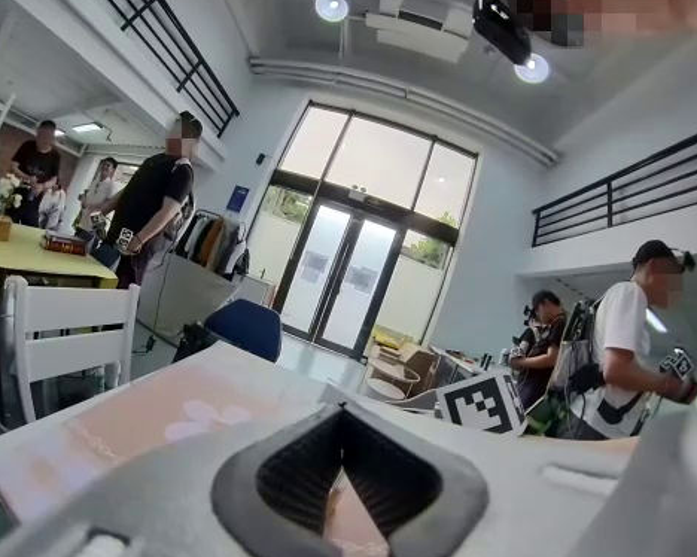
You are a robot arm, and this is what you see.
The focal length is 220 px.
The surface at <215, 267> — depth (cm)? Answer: 308.8 cm
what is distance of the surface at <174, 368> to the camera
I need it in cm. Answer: 43.6 cm
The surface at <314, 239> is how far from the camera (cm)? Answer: 390.2 cm
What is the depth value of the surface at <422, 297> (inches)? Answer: 149.4 in
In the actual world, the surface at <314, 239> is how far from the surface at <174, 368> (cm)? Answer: 358.7 cm
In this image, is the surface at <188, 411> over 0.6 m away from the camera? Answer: no
